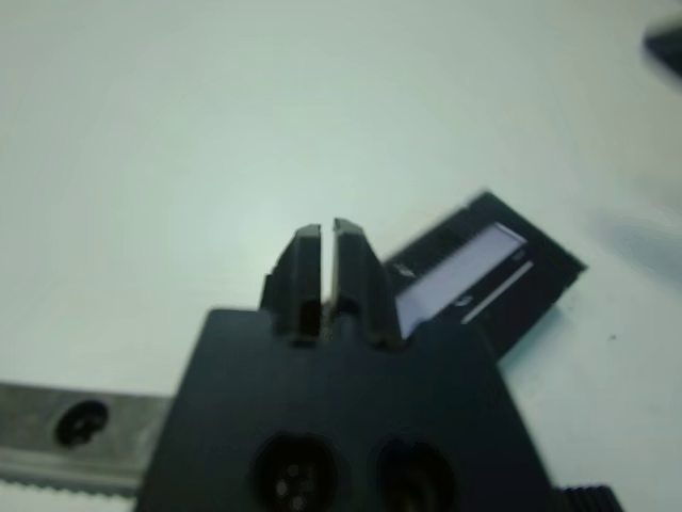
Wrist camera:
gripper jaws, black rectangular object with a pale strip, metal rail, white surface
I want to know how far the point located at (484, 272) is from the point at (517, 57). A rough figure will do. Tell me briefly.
Approximately 10 inches.

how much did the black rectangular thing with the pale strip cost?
Can't tell its cost from the photo.

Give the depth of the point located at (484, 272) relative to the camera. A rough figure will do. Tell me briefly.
It's roughly 5 inches from the lens.

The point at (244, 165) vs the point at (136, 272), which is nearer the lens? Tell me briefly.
The point at (136, 272) is closer.

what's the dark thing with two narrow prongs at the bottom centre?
It's the gripper, with its two jaws pointing up the frame.

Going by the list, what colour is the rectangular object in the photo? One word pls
Black

